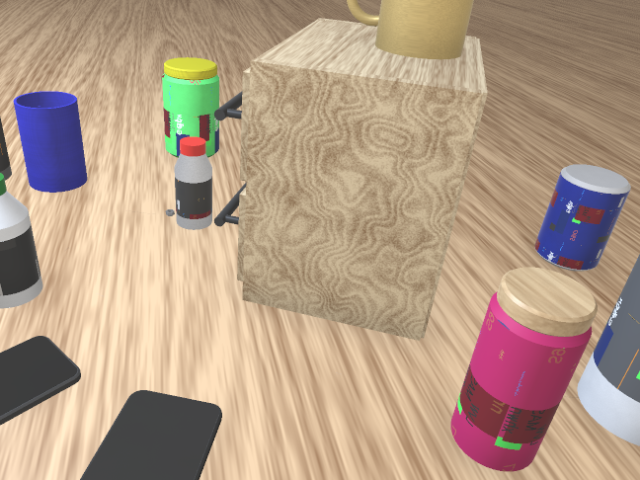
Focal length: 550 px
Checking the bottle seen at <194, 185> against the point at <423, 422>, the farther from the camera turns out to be the bottle seen at <194, 185>.
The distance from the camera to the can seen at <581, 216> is 63.4 cm.
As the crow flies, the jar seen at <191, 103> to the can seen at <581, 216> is 53.9 cm.
